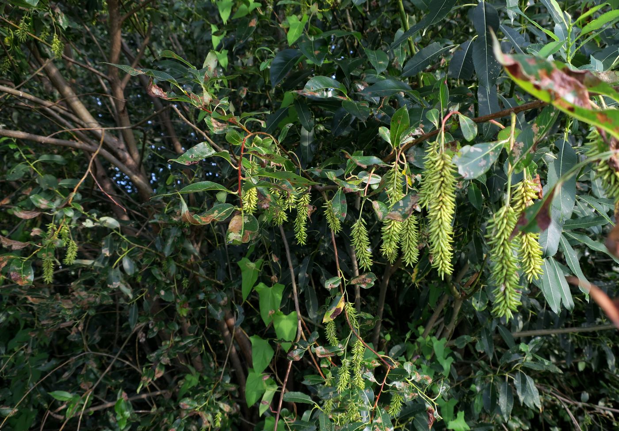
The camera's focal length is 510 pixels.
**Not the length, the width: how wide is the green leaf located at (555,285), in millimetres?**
about 21 mm

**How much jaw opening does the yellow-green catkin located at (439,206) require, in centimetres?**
about 1.7 cm

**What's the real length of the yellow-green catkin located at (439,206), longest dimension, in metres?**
about 0.069 m

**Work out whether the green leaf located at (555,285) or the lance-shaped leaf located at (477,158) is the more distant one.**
the green leaf

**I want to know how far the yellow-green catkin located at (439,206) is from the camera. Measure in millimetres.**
about 258 mm

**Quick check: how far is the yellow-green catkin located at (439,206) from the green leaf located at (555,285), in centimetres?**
about 19.8 cm

